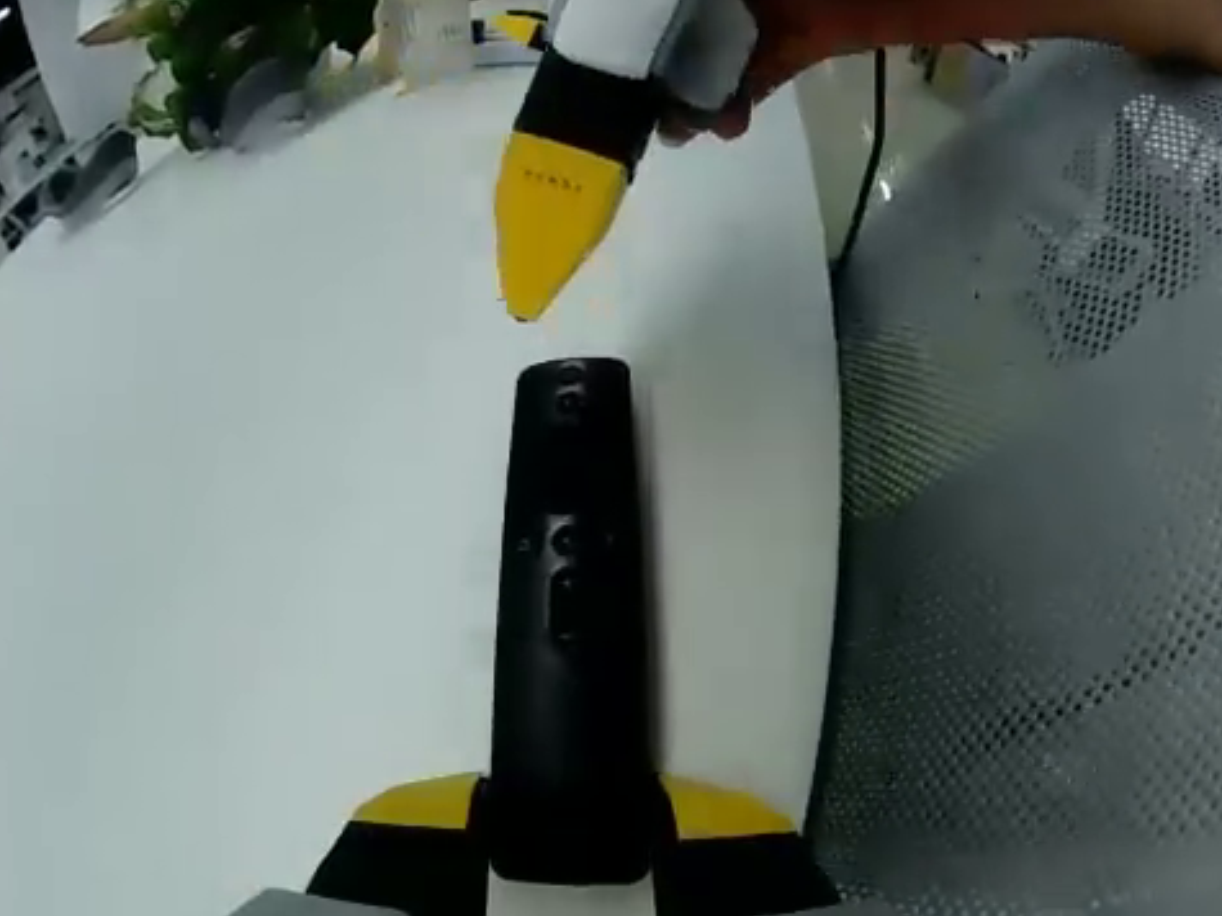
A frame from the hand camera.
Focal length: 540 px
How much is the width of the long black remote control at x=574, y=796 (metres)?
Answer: Close to 0.034 m.
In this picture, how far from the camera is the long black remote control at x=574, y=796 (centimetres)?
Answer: Maybe 9.9 cm.
